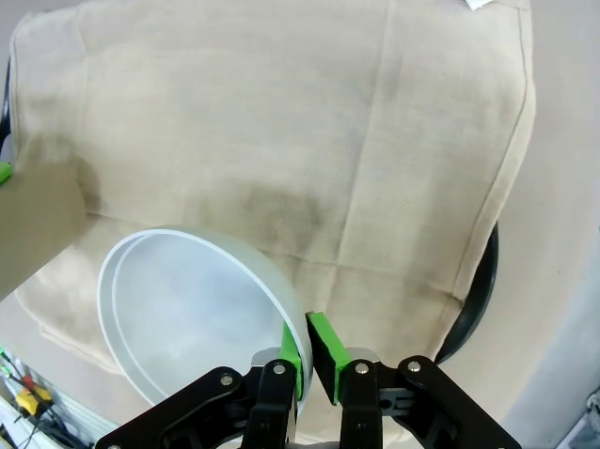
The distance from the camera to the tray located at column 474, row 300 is 17.1 cm.
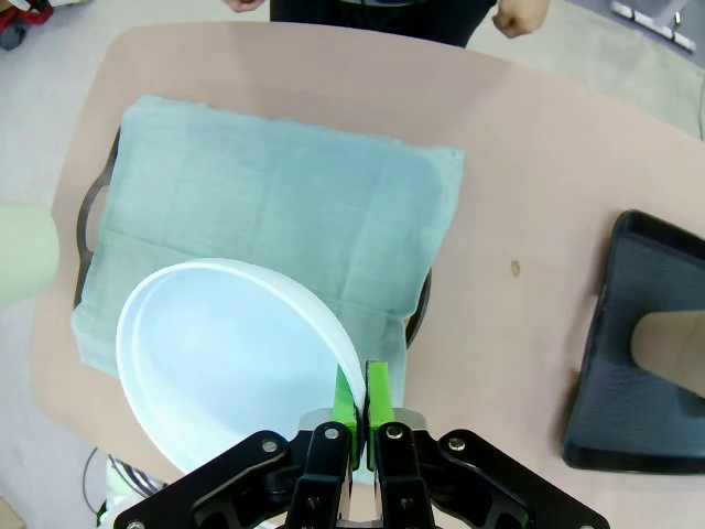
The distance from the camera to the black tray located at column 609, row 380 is 37.7 cm.
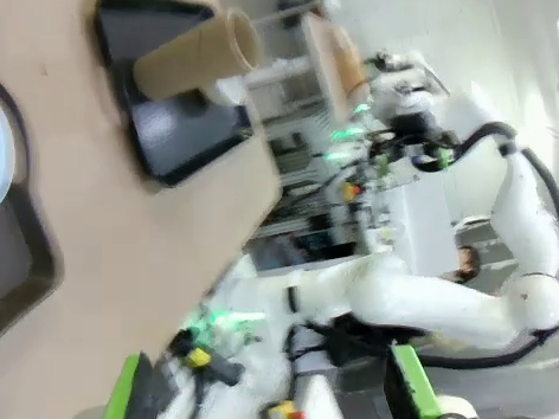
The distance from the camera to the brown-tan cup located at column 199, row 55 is 51.3 cm.
